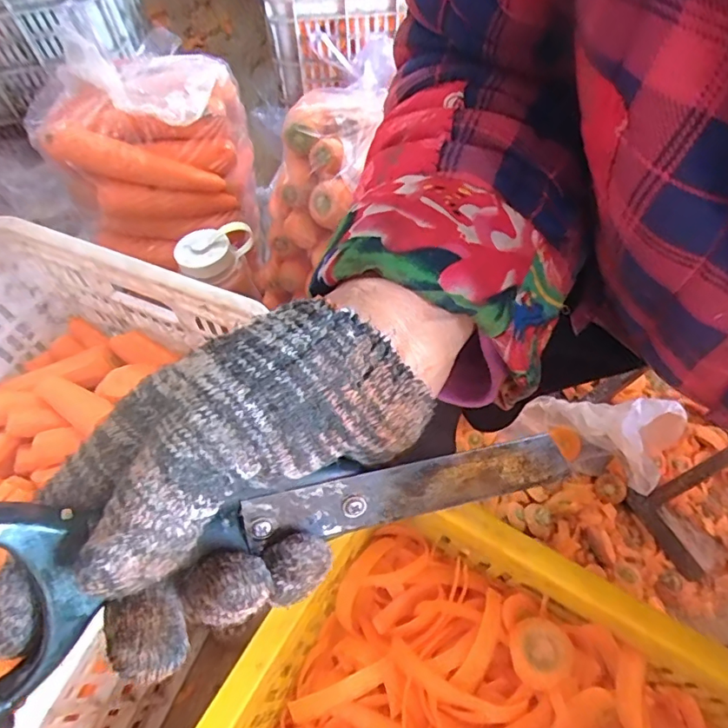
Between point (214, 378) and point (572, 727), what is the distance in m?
0.366

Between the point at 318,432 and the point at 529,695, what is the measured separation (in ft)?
1.070

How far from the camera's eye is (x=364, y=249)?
17.8cm

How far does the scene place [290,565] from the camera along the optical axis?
0.157 meters

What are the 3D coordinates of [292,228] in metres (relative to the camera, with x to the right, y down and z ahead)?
(-0.082, -0.154, 0.592)

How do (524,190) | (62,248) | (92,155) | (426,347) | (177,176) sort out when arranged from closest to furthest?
1. (426,347)
2. (524,190)
3. (62,248)
4. (92,155)
5. (177,176)

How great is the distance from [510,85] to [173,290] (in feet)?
1.193

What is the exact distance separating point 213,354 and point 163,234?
61.3cm

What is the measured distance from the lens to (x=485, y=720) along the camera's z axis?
1.197 ft

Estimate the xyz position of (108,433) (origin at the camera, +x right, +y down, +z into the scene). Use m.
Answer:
(-0.077, 0.021, 0.157)

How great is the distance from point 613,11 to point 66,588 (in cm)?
22.6

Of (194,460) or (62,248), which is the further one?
(62,248)

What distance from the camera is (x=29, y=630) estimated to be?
0.489 ft

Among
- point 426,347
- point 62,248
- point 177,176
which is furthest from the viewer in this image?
point 177,176

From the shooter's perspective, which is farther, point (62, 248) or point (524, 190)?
point (62, 248)

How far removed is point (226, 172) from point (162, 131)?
86mm

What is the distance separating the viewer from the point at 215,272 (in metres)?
0.617

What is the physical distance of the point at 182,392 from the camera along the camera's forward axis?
0.480ft

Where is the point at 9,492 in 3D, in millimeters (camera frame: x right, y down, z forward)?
(-349, 126, 510)

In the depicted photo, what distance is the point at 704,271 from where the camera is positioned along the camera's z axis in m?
0.181

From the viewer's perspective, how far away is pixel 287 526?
0.548 ft

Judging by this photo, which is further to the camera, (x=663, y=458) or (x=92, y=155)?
(x=663, y=458)

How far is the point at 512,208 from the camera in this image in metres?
0.209
